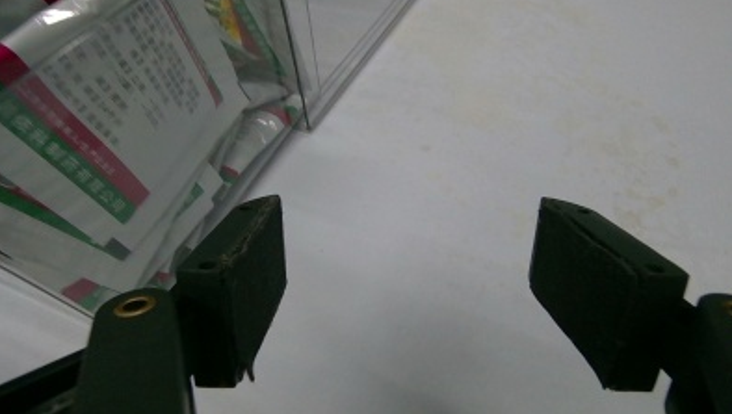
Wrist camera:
Query: Camera-to-surface at (130, 112) range in centimeters? Leave out the unit.
Result: 12.6
Query: How far do you reckon the surface at (368, 60) is from the surface at (54, 194) in centimeters? Leave out the unit.
Result: 20.5
Query: Looking at this photo, is the surface at (54, 194) farther from the camera than the surface at (199, 10)?
Result: No
Query: Looking at this photo, what's the depth of the surface at (179, 390) in centimeters? Leave out the unit.
Result: 5.0
Query: From the camera, how far is the surface at (404, 158) in centimeters? Leave out the unit.
Result: 21.3
